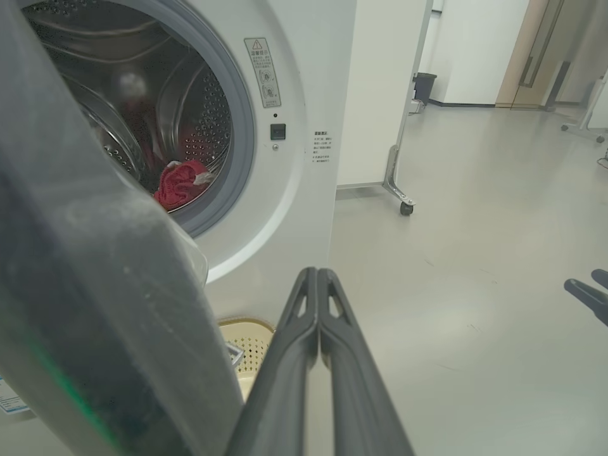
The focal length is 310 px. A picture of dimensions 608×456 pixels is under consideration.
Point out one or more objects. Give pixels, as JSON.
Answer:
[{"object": "door", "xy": [66, 285]}]

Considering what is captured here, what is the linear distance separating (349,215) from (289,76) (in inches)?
37.69

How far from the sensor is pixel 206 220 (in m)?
0.455

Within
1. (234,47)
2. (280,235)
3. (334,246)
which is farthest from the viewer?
(334,246)

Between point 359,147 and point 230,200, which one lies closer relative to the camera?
point 230,200

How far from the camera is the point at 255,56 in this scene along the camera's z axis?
37.1cm

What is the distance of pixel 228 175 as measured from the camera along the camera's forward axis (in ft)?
1.416

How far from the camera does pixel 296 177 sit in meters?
0.460

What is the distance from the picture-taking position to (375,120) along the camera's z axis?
3.717 ft

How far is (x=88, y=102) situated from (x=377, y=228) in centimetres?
100.7

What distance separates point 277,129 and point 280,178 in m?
0.072

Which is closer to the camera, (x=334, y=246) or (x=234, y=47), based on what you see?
(x=234, y=47)

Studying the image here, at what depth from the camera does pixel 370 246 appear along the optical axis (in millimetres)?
1149

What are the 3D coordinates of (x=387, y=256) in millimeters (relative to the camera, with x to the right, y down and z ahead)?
(305, 104, 1118)

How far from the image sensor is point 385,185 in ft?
4.279

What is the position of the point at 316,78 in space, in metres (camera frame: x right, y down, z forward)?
(0.016, -0.185, 0.390)

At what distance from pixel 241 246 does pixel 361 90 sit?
80.3 cm

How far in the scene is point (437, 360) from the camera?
0.772 metres
